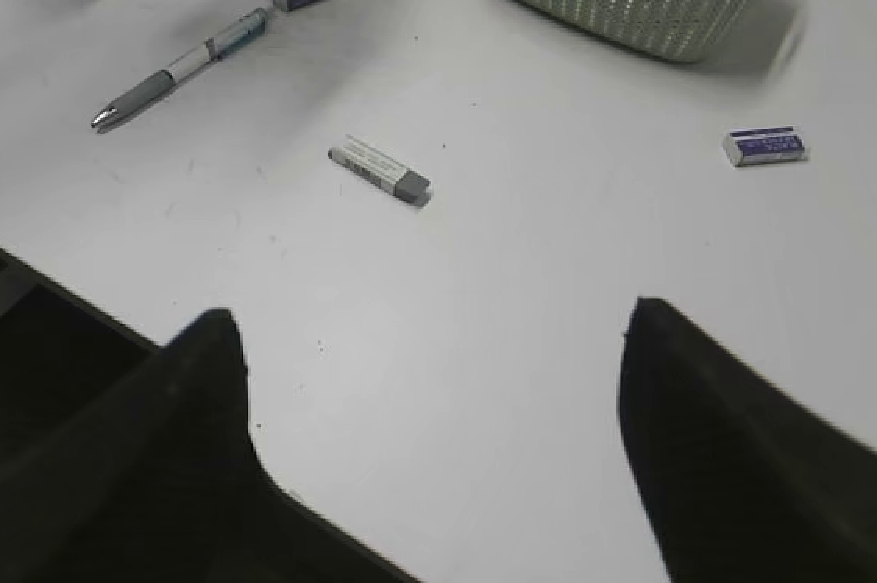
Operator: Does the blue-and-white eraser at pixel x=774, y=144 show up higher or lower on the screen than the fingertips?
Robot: higher
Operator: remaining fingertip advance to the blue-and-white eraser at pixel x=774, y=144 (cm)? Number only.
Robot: 32.7
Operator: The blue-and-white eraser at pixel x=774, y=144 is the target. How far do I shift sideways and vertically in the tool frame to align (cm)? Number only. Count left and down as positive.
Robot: (-20.6, 8.4)
